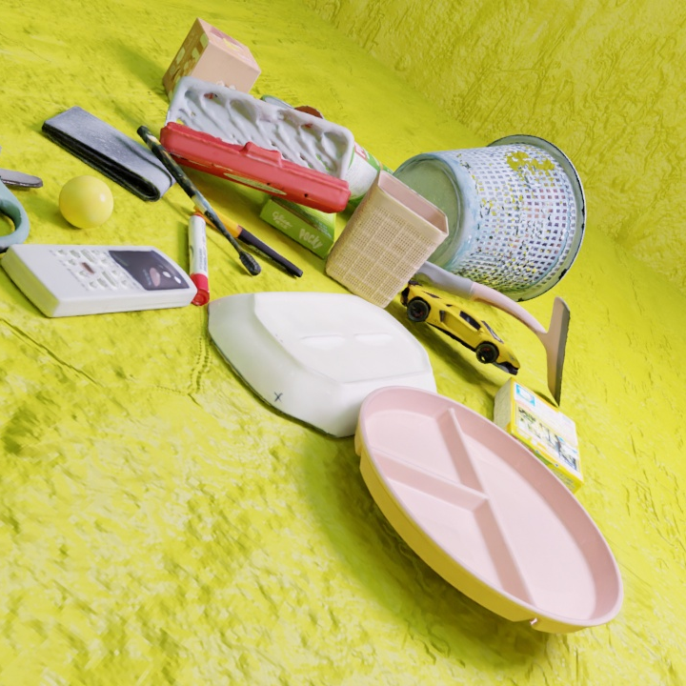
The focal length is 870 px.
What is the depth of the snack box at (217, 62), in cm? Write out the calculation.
Edges: (212, 25), (170, 98)
Physical size ≈ 10.5 cm
Size in the image = √((212 − 170)² + (98 − 25)²) = 84 px
Depth = focal length × physical size / size in the image = 870 × 10.5 / 84 = 108.8 cm
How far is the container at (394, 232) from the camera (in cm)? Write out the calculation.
Edges: (418, 194), (349, 291)
Physical size ≈ 12.7 cm
Size in the image = √((418 − 349)² + (291 − 194)²) = 119 px
Depth = focal length × physical size / size in the image = 870 × 12.7 / 119 = 92.8 cm
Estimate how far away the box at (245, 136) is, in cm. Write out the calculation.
Edges: (160, 130), (349, 194)
Physical size ≈ 20.7 cm
Size in the image = √((349 − 160)² + (194 − 130)²) = 200 px
Depth = focal length × physical size / size in the image = 870 × 20.7 / 200 = 90.0 cm
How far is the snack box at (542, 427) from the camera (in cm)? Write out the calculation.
Edges: (494, 399), (582, 476)
Physical size ≈ 11.6 cm
Size in the image = √((582 − 494)² + (476 − 399)²) = 117 px
Depth = focal length × physical size / size in the image = 870 × 11.6 / 117 = 86.3 cm
